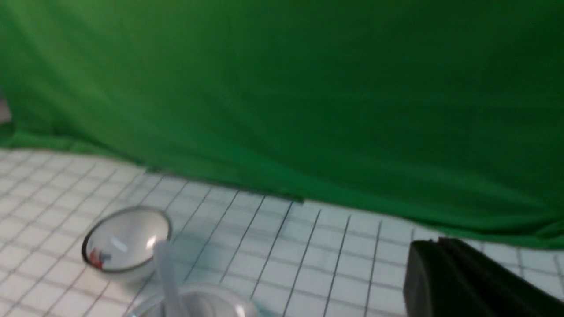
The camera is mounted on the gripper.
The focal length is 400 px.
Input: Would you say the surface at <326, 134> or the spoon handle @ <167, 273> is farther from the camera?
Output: The surface at <326, 134>.
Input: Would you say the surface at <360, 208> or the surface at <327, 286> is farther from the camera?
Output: The surface at <360, 208>.
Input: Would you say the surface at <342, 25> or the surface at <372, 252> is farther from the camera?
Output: The surface at <372, 252>.
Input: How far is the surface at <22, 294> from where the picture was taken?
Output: 53.5 centimetres.
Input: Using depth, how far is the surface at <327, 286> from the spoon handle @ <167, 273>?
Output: 21.9 centimetres.
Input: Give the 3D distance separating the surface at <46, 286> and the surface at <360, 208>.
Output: 46.5 centimetres.
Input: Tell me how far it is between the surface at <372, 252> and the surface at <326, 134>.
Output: 18.4 centimetres.
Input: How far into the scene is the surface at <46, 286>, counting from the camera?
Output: 54.5 centimetres.
